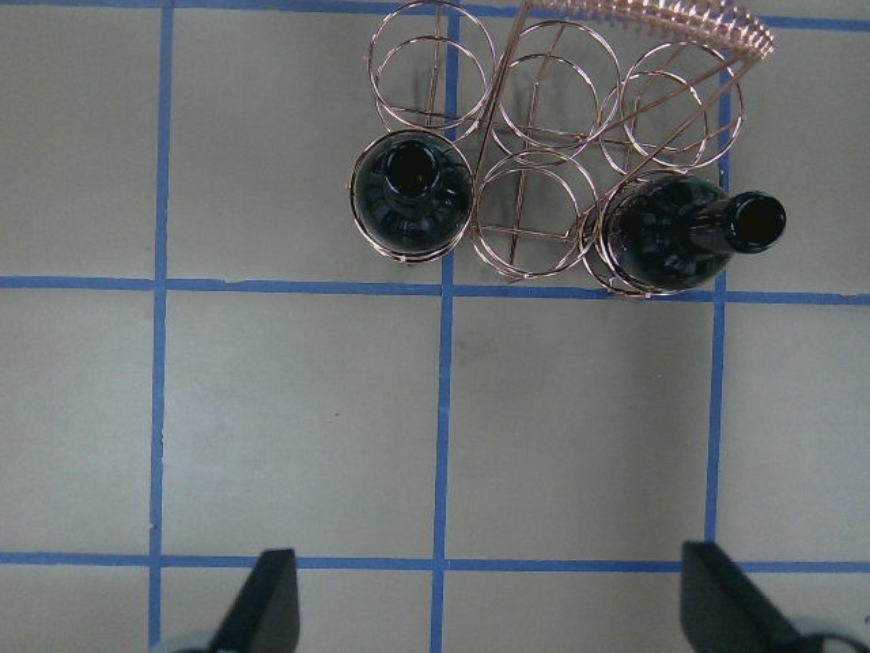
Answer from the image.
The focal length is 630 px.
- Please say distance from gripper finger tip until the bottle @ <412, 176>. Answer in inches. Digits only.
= 7.0
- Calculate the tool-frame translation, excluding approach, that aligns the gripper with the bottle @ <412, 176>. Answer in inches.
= left: 0.9, then up: 4.5
